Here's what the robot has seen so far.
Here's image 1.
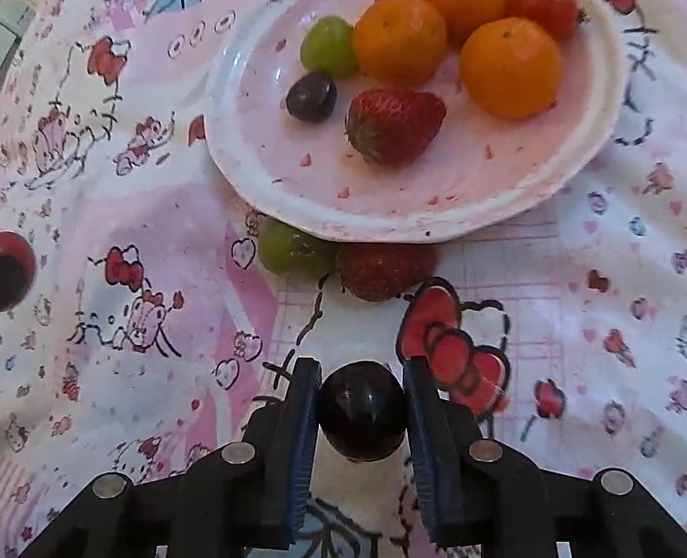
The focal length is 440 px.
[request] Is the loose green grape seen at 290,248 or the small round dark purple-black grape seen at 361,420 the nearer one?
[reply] small round dark purple-black grape
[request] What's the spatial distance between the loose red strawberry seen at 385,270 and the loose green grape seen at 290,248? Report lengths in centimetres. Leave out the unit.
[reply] 3.7
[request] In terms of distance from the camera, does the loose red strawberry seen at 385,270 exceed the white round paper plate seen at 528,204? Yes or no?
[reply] Yes.
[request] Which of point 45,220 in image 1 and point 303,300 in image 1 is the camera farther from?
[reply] point 45,220 in image 1
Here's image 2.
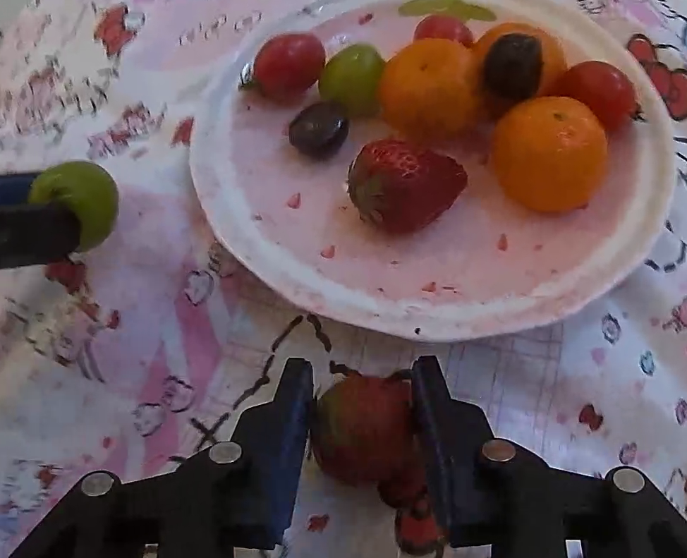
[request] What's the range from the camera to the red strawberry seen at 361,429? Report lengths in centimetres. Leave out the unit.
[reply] 11.0
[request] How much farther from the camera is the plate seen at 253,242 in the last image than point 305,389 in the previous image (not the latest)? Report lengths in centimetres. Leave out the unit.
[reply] 3.7
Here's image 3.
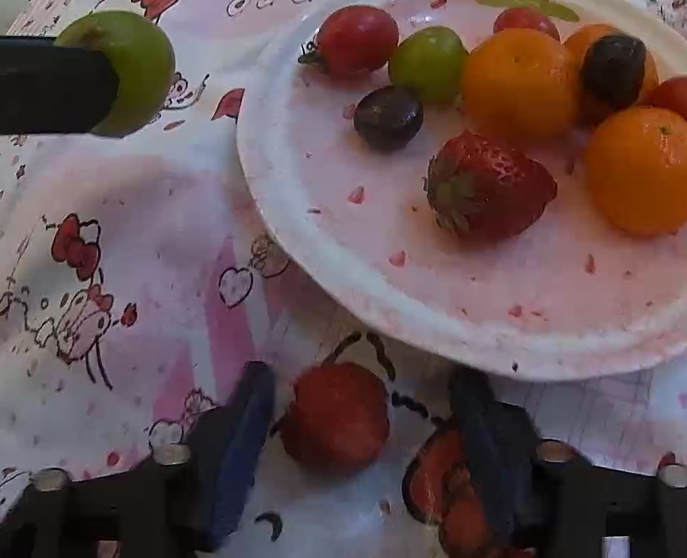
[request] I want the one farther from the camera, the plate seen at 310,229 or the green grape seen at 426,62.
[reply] green grape
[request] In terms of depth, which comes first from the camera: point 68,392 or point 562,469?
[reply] point 562,469
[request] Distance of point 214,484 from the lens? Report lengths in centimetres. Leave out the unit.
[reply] 7.0
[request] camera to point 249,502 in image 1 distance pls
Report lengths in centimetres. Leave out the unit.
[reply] 7.3
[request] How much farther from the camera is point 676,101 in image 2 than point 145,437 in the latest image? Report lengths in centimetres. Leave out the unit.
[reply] 2.5
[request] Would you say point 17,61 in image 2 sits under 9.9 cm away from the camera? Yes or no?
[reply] No.
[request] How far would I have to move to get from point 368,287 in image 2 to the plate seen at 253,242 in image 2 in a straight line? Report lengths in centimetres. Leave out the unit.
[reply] 4.1
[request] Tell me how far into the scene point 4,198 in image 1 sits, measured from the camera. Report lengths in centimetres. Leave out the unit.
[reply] 26.4
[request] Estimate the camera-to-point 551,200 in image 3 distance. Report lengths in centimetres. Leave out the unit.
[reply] 12.5
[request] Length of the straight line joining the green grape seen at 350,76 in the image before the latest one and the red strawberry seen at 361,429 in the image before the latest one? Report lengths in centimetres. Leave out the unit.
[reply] 13.8
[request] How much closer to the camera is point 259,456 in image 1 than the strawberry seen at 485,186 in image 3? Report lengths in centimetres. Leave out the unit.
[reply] 3.1
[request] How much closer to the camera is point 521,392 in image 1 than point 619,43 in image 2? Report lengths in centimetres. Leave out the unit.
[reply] 2.6
